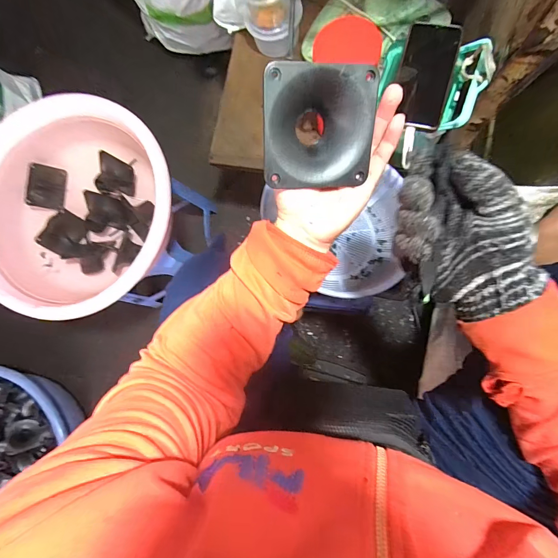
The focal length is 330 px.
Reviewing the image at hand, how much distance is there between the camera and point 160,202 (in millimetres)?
601

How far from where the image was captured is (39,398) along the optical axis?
1.022 meters

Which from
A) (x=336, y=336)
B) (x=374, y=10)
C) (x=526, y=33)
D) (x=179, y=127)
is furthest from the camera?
(x=179, y=127)

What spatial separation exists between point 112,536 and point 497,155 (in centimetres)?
107.3

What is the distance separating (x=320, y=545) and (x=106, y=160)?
74.6 cm

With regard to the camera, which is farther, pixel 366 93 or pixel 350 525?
pixel 366 93

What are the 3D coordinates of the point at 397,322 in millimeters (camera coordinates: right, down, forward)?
(387, 143, 1078)

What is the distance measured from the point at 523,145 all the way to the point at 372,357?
69.9cm

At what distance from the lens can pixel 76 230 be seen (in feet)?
2.388

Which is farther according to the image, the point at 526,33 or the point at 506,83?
the point at 506,83

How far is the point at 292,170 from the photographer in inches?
11.04

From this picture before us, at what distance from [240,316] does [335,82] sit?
21.1 centimetres

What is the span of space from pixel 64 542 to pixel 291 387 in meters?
0.931

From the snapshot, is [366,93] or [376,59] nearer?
[366,93]

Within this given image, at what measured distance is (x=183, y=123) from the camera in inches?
74.13

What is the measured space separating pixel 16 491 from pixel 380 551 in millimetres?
200

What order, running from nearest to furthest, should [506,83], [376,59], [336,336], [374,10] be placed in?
1. [506,83]
2. [376,59]
3. [374,10]
4. [336,336]

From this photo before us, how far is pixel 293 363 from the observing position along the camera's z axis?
105.1 centimetres

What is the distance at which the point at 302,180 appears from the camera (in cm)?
28.5

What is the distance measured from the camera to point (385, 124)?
0.274m

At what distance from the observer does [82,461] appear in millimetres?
192

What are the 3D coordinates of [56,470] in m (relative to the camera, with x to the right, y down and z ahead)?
(-0.126, 0.109, 0.187)

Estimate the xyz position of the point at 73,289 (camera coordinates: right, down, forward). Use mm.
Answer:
(-437, 22, 702)
